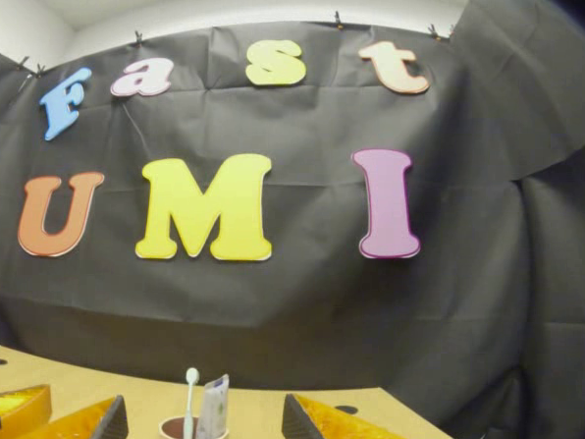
What's the distance to point x=322, y=359 from the camera position? No need to be exact. -> 69 cm
Which one is deeper in the image, point x=240, y=189 or point x=446, y=331? -> Point x=240, y=189
At what distance from the camera does point x=69, y=70 appear? No need to be exact. -> 104 cm
Give me the depth of point x=34, y=139. No need to be exact. -> 90 cm
What's the distance to point x=17, y=78 from the camera position? No need to be exact. -> 95 cm
How far is it from point x=69, y=70 over to point x=322, y=359? No need to be exact. -> 165 cm
